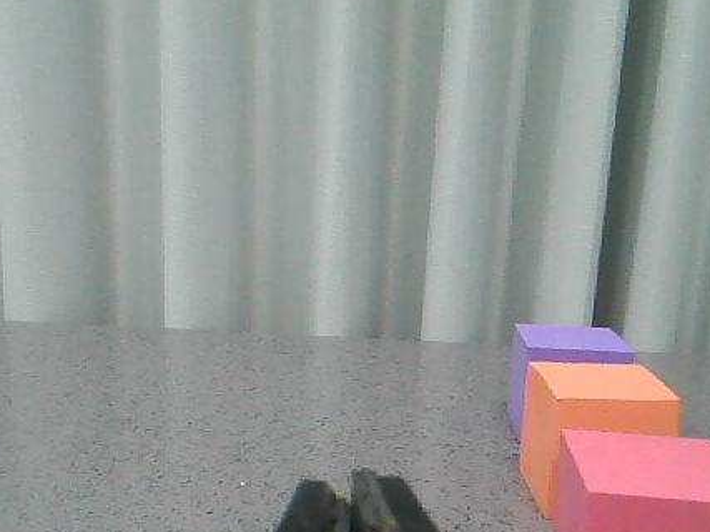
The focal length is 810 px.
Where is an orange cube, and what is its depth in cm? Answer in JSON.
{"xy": [596, 396], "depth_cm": 37.2}
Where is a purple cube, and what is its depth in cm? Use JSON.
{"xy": [536, 341], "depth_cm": 47.4}
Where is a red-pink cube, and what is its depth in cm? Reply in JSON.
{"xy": [662, 521], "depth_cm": 27.5}
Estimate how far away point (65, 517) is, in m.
0.371
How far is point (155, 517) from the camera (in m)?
0.373
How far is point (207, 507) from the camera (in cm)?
38.4
